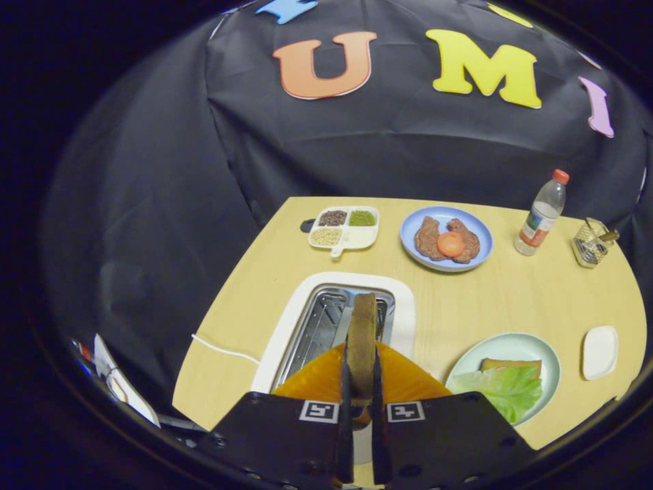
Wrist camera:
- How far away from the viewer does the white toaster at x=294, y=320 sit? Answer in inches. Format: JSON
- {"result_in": 7.7}
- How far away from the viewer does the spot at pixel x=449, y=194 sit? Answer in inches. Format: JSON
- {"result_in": 24.3}
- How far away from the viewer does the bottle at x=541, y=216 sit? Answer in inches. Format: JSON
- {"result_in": 10.6}
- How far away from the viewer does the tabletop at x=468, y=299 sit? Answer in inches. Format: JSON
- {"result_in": 12.2}
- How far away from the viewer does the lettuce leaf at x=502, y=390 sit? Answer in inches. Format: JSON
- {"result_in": 5.9}
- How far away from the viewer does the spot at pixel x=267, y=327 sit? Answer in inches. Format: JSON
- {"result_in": 14.1}
